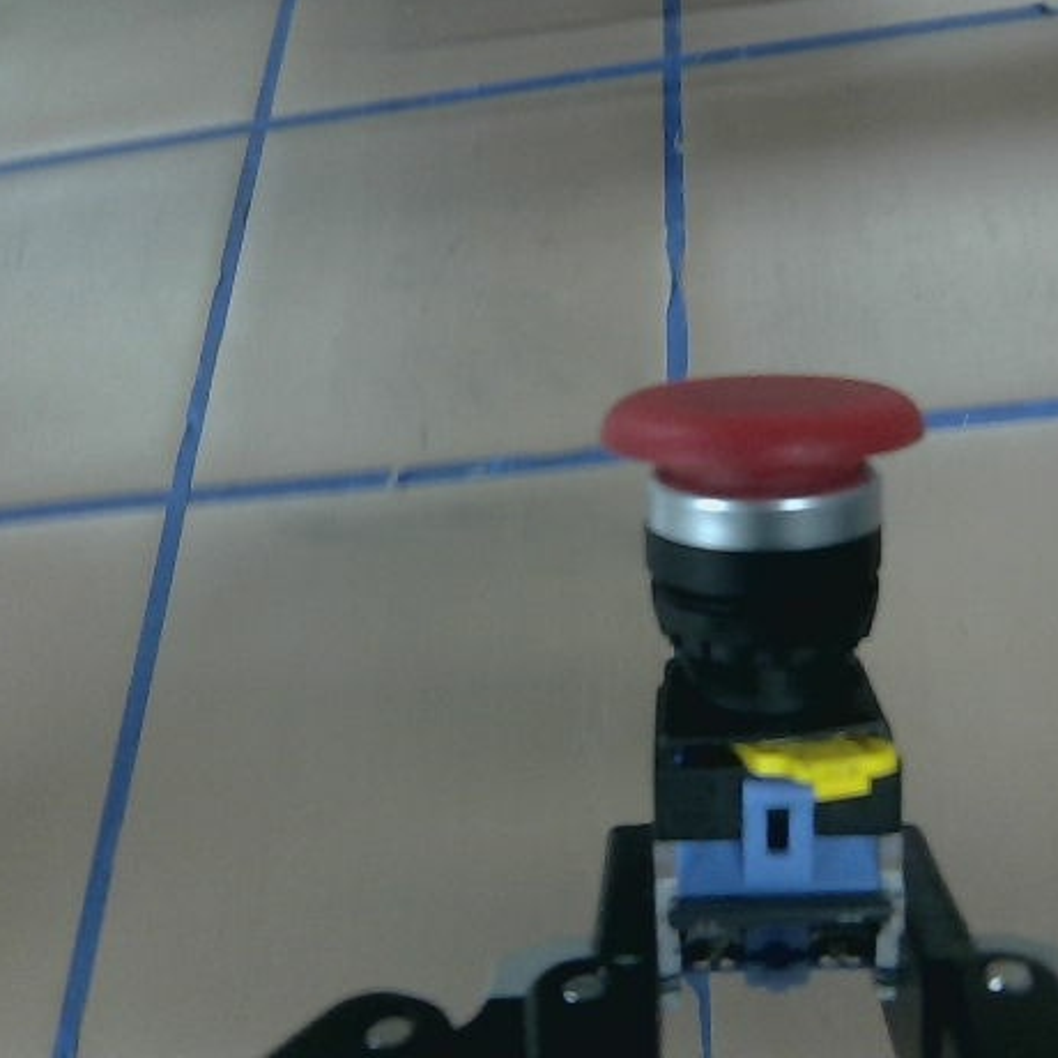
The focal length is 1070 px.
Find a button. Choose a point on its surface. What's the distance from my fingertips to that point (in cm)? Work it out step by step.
Where the fingertips would meet: at (763, 892), depth ~ 16.0 cm
Button: at (762, 449), depth ~ 11.7 cm
Ahead = object depth - fingertip depth = 11.7 - 16.0 = -4.3 cm
Right of the fingertips ~ -0.3 cm
Down from the fingertips ~ -6.4 cm
Total distance = sqrt(ahead**2 + right**2 + down**2) = sqrt((-4.3)**2 + (-0.3)**2 + (-6.4)**2) = 7.7 cm
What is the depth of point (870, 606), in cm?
12.8
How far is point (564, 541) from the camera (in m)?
0.462
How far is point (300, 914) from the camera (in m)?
0.407
